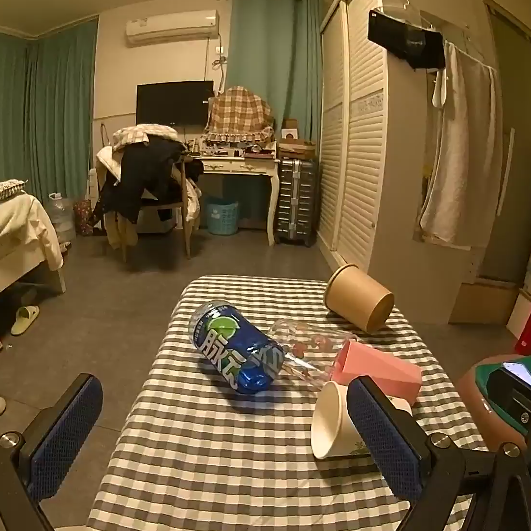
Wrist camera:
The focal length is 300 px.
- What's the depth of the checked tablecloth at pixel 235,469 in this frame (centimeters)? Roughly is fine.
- That's 23 cm.
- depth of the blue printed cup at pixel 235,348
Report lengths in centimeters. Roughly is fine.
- It's roughly 30 cm from the lens.
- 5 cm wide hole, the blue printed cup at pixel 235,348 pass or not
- no
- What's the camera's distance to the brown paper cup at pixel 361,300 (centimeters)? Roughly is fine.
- Roughly 40 cm from the viewpoint.
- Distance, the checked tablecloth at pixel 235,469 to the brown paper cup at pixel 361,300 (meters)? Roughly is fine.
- approx 0.30 m
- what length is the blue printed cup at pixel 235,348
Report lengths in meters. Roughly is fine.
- 0.12 m, roughly.
